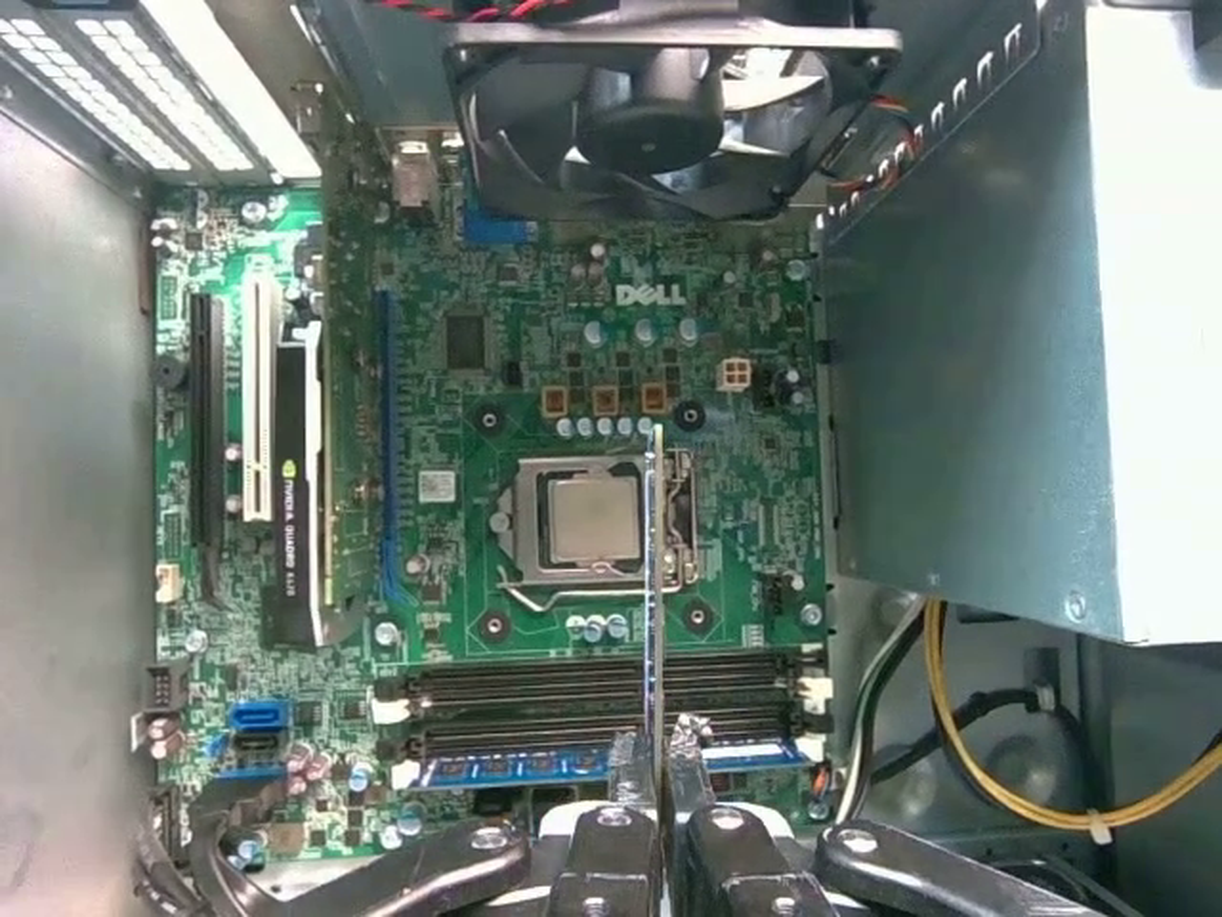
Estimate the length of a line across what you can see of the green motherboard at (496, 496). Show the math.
Actual size ≈ 24.3 cm
Opposite edges: (159, 496), (820, 496)
Size in the image = 820 − 159 = 661 px
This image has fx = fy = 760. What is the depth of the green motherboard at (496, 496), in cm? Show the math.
Distance = focal length × actual size / size in the image = 760 × 24.3 / 661 = 27.9 cm
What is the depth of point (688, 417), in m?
0.286
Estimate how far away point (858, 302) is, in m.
0.273
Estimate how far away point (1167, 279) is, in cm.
15.2
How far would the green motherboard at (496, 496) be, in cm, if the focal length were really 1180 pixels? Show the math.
Distance = focal length × actual size / size in the image = 1180 × 24.3 / 661 = 43.4 cm
